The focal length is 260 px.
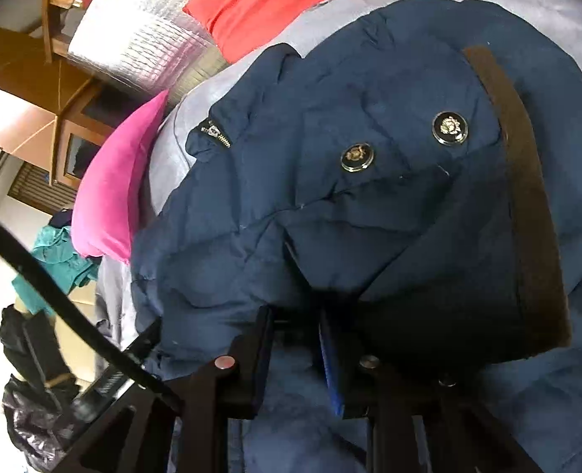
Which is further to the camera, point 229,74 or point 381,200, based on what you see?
point 229,74

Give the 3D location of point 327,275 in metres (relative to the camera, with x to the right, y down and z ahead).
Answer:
(0.016, 0.018, 0.114)

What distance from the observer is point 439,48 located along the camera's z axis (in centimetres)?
9.8

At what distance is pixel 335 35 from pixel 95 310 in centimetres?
85.4

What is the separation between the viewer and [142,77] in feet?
2.231

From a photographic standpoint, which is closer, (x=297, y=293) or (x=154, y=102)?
(x=297, y=293)

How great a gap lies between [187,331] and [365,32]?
263 mm

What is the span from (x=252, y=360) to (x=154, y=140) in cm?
59.5

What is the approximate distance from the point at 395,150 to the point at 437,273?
0.061 meters

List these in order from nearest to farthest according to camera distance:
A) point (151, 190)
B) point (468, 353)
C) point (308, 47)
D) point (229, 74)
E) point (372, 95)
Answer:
point (468, 353) → point (372, 95) → point (308, 47) → point (229, 74) → point (151, 190)

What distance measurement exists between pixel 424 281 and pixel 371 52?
0.531ft

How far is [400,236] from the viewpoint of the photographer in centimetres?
10.1

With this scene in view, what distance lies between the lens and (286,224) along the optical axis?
134mm

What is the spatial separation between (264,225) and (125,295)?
1.887 ft

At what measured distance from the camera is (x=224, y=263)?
149 mm

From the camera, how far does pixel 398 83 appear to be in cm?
11.7

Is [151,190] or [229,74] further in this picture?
[151,190]

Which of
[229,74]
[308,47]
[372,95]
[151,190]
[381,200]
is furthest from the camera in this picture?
[151,190]

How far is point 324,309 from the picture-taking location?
0.110 metres

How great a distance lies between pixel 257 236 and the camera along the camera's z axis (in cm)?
14.1

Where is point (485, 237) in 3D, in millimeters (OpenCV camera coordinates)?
(72, 0, 76)

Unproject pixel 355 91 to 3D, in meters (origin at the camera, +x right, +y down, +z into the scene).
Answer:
(0.040, -0.092, 0.141)

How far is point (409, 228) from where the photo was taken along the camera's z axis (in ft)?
0.326
